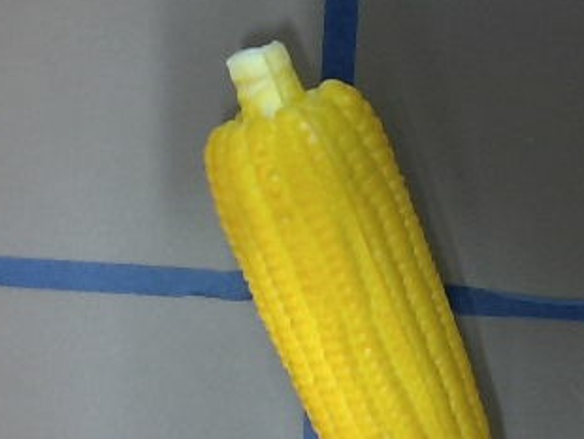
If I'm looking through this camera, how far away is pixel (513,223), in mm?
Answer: 270 millimeters
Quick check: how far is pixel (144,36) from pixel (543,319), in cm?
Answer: 15.2 centimeters
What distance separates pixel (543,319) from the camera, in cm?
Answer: 27.5 centimeters
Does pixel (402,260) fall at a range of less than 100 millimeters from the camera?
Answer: No
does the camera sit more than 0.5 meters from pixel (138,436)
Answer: No
